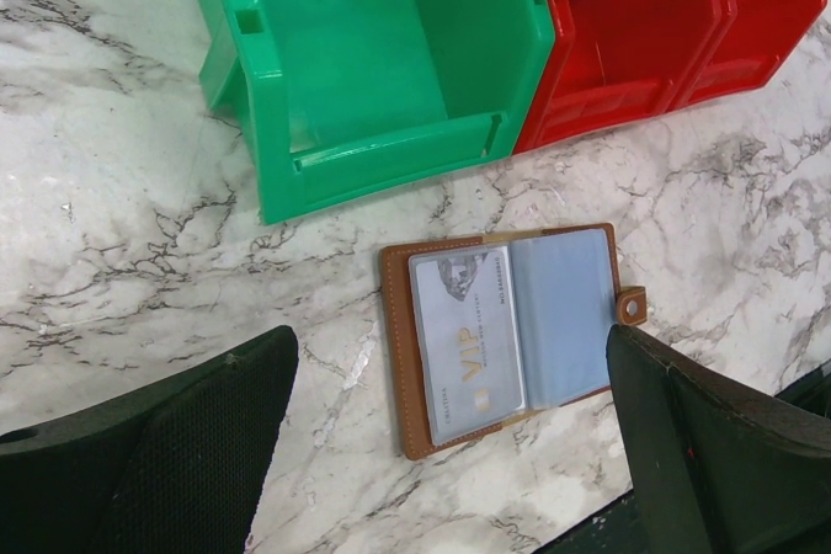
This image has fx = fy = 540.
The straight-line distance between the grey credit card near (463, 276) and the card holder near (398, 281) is 3.5 cm.
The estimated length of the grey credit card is 9.2 cm.
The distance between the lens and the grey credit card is 27.2 cm.
